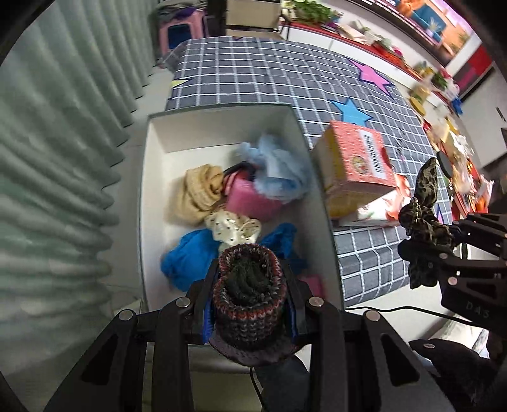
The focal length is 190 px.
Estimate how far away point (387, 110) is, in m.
0.423
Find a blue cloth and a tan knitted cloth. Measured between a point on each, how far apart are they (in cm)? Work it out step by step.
Blue cloth: at (282, 177), depth: about 22.7 cm
Tan knitted cloth: at (198, 195), depth: about 24.5 cm
Difference across the image: about 10.7 cm
Depth difference = 24.5 - 22.7 = 1.8 cm
Distance = sqrt(difference across the image^2 + depth difference^2) = sqrt(10.7^2 + 1.8^2) = 10.9 cm
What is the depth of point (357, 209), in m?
0.247
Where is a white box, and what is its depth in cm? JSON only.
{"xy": [183, 139], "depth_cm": 28.3}
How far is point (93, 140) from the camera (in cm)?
60.7
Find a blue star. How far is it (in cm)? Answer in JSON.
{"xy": [351, 115], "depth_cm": 38.8}
